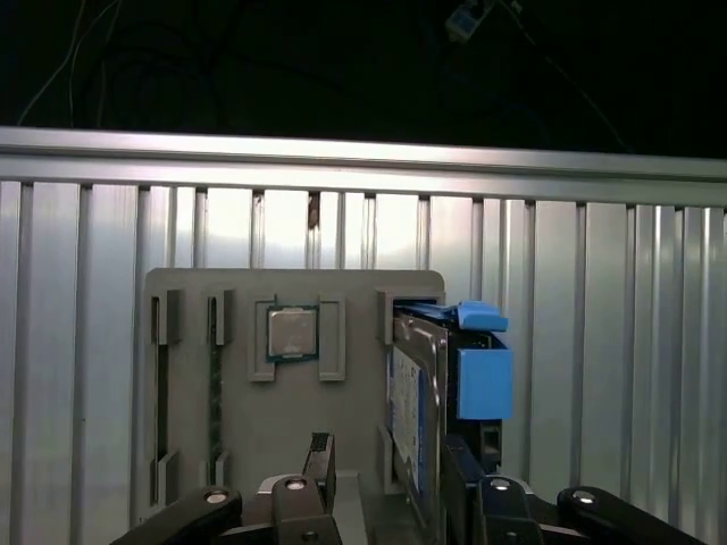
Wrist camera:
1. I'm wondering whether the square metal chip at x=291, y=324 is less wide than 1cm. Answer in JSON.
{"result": false}
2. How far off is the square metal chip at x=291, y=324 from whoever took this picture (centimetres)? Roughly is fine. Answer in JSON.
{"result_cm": 30}
